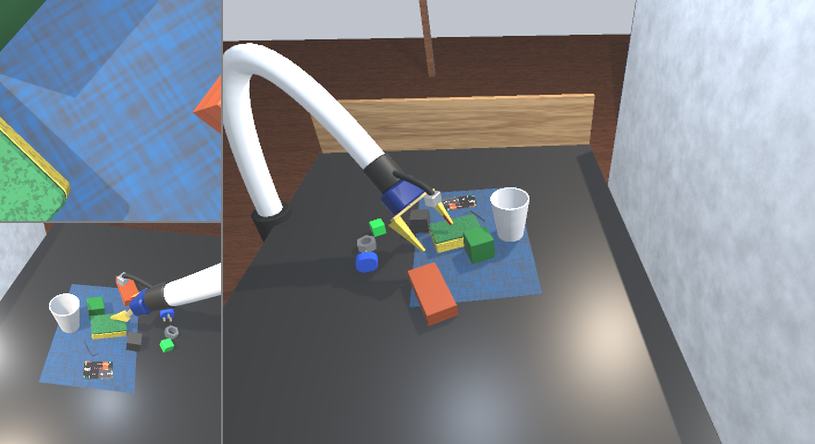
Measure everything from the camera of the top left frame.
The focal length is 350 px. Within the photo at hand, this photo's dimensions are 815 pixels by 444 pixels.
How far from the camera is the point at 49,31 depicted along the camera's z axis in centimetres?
15.2

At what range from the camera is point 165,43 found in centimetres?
15.5

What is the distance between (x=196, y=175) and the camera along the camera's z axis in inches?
5.89

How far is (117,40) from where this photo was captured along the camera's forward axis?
0.153 meters

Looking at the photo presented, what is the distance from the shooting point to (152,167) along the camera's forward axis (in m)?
0.149

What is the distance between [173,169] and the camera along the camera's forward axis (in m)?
0.149

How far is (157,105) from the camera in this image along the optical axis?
0.152 meters

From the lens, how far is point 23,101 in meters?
0.148
